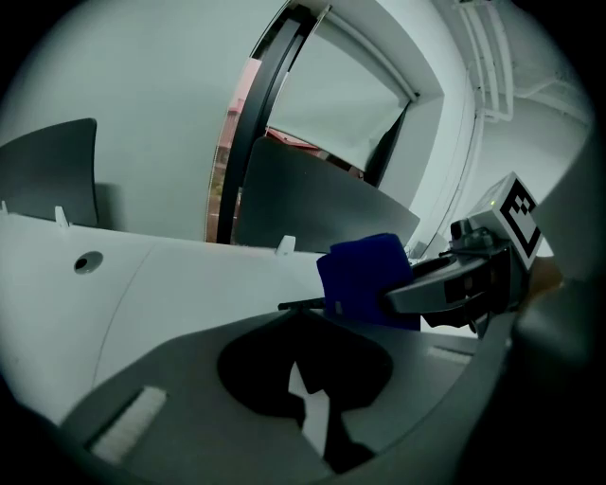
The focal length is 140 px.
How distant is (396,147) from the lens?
0.68 meters

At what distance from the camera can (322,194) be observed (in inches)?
12.94

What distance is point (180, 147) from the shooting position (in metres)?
0.28

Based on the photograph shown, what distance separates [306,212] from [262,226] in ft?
0.35

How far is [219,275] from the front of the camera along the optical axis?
0.25 metres

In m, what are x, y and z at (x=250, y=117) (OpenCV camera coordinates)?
(-0.174, -0.428, 0.393)

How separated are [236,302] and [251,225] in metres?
0.16

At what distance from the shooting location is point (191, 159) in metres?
0.32

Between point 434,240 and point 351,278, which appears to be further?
point 434,240

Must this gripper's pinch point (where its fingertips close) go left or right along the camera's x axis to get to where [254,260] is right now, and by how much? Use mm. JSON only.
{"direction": "left", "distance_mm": 114}

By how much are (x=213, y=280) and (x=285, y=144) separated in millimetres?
285

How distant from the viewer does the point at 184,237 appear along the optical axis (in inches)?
16.19

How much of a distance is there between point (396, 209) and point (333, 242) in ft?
0.94

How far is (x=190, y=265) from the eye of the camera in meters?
0.24

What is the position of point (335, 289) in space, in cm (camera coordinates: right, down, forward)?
(3.6, 5.0, 14.2)

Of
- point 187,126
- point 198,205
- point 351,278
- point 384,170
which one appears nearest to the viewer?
point 351,278

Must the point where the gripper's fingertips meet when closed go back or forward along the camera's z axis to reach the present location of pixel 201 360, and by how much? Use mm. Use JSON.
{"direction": "back", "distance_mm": 75}

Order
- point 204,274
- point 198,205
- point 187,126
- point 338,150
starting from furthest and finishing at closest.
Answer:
1. point 338,150
2. point 198,205
3. point 187,126
4. point 204,274

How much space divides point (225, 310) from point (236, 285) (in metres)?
0.05

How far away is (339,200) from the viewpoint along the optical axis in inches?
14.03

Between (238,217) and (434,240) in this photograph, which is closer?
(238,217)

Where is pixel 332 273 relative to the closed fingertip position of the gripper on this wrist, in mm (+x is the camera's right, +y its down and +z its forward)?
(25, -20, 34)

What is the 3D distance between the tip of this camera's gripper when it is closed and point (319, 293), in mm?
207

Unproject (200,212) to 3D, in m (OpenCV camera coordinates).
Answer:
(-0.320, -0.091, 0.401)

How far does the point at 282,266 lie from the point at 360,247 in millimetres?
238

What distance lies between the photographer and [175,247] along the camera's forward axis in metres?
0.25
